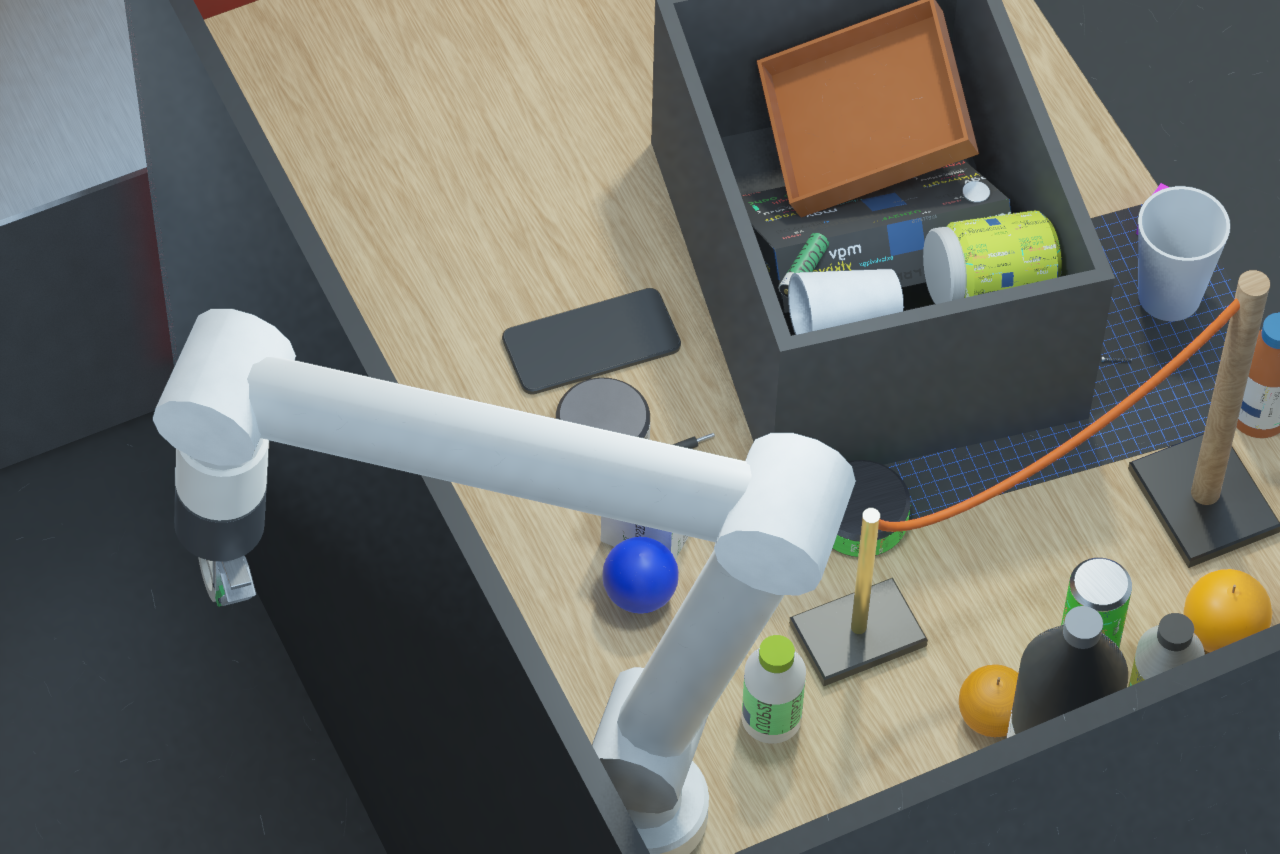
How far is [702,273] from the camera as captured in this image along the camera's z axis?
12.901 feet

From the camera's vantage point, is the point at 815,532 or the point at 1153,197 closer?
the point at 815,532

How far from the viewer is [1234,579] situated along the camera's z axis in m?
3.714

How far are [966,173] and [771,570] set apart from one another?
83.0cm

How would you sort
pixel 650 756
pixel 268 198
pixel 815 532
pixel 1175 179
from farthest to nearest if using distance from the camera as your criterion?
1. pixel 1175 179
2. pixel 268 198
3. pixel 650 756
4. pixel 815 532

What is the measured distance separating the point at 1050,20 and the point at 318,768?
4.269ft

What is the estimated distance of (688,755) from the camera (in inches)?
138.88

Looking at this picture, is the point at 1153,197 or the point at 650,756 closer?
the point at 650,756

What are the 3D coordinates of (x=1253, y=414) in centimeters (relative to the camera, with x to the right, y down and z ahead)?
(54.8, -1.1, 384.7)

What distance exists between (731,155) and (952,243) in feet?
1.153

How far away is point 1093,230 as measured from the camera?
3.728 m

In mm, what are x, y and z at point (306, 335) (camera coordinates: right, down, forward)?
(-298, -82, 3840)

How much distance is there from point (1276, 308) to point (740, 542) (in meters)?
1.827

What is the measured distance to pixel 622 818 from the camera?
3.421 meters

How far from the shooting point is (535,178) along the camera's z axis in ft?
13.201

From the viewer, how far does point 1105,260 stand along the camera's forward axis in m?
3.710

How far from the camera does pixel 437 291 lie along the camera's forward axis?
395.2cm
